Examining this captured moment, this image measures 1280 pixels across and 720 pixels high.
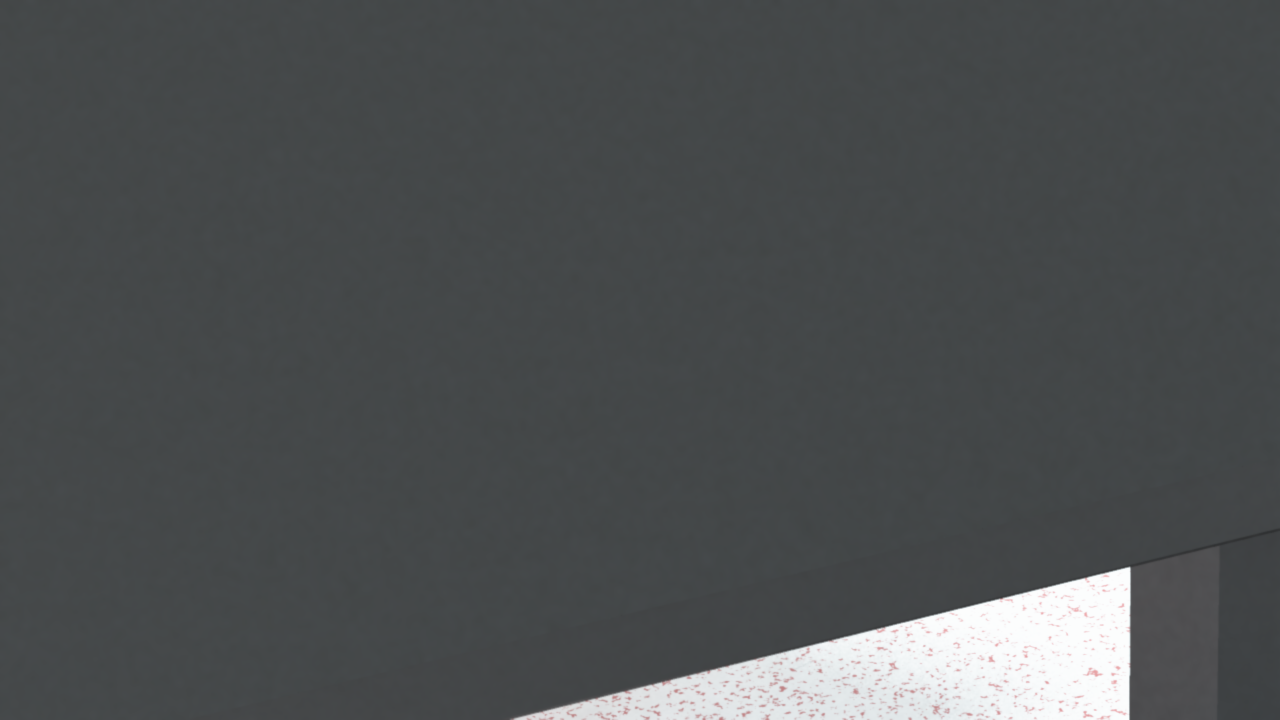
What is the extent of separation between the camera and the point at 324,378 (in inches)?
25.90

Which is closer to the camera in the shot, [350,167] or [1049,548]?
[350,167]

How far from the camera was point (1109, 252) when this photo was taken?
700 mm

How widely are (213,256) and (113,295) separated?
0.013 m

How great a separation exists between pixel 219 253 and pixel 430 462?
0.139 feet

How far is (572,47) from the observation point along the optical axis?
0.655 metres

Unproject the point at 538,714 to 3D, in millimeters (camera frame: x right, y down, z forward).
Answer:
(-17, 59, 897)

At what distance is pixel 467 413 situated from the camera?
2.193 feet

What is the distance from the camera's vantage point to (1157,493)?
719 millimetres

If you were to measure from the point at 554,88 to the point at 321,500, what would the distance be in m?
0.059

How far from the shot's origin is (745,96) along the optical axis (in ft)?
2.191

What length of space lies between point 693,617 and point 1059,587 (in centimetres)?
24.6

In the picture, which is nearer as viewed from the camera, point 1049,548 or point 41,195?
point 41,195

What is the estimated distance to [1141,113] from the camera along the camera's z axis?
694 mm

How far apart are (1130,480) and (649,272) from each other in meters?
0.082

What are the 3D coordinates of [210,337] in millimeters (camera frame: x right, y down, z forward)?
(-52, -3, 649)

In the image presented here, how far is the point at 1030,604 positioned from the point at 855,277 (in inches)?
9.88

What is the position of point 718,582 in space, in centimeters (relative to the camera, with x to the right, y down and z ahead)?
(1.0, 2.9, 69.4)

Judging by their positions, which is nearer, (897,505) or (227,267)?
(227,267)

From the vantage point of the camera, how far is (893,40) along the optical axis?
67.4 cm

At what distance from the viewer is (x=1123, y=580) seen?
3.064 ft
